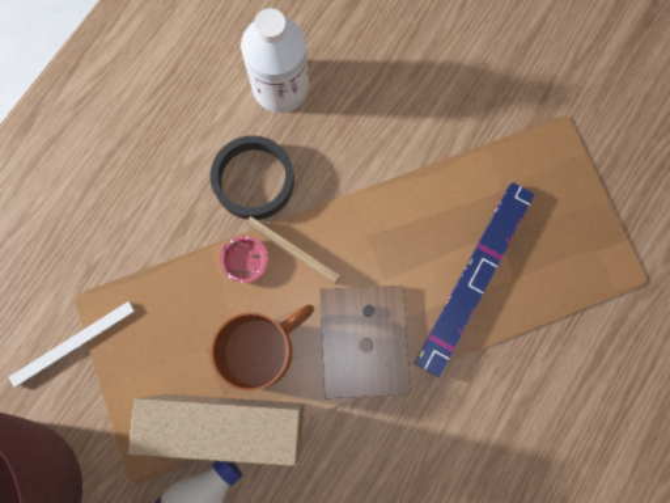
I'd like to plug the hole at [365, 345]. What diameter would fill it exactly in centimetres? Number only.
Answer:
1.6
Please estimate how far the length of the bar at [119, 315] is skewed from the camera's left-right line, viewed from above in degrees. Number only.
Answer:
34
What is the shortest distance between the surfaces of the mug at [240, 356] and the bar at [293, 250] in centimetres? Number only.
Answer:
4.0
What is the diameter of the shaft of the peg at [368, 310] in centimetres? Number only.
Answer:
1.3
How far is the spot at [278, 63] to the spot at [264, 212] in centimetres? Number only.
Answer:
15.9
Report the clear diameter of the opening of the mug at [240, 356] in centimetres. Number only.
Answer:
7.1
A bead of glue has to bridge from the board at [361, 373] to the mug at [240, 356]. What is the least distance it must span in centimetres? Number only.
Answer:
1.7
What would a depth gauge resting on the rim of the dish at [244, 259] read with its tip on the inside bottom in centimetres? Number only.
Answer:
1.2
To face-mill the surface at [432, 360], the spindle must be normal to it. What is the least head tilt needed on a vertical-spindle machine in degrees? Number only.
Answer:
0
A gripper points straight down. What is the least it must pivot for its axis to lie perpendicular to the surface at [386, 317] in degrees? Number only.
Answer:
0
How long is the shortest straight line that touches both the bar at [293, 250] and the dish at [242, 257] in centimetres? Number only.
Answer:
0.8
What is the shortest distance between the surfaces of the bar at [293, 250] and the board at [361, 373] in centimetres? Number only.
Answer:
0.6
